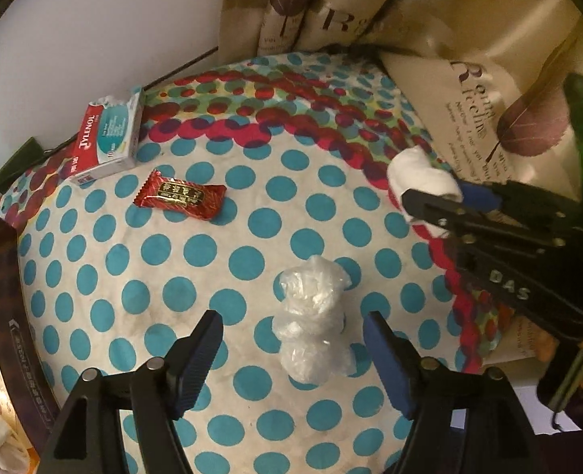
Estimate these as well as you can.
Distance of pixel [411, 109] from the lens?
Answer: 27.4cm
Distance of pixel [351, 286] from the lens?
Answer: 16.7cm
Distance of pixel [293, 182] from the lens?
Answer: 19.4cm
Distance of pixel [297, 306] from the lens?
Answer: 13.2cm
Distance of pixel [273, 91] from the lens?
Answer: 23.1cm
